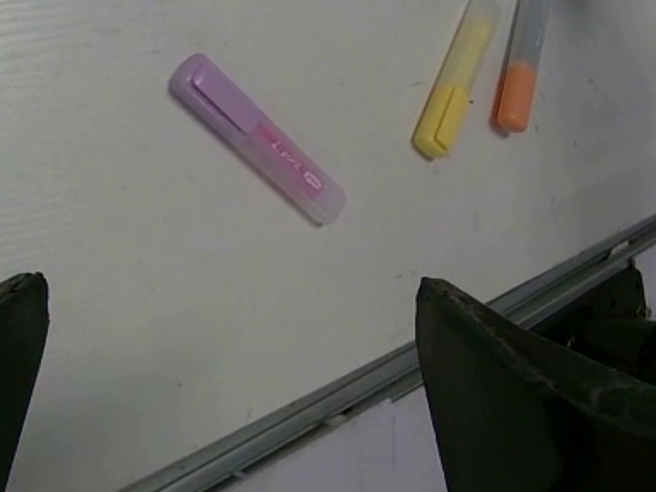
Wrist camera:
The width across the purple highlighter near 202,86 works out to 23 millimetres.
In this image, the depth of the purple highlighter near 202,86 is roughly 317 millimetres.
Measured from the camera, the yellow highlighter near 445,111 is 413 millimetres away.
